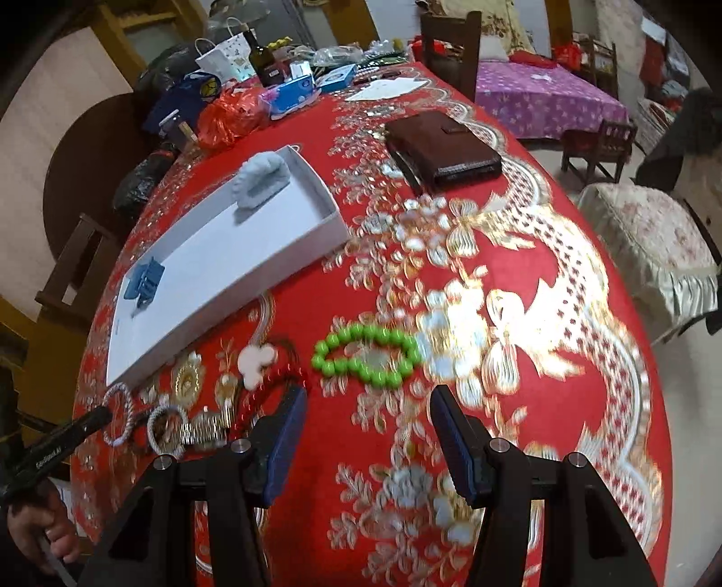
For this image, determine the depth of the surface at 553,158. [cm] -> 121.1 cm
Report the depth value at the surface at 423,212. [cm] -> 22.8 cm
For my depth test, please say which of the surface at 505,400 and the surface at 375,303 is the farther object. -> the surface at 375,303
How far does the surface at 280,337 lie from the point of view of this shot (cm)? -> 21.1 cm
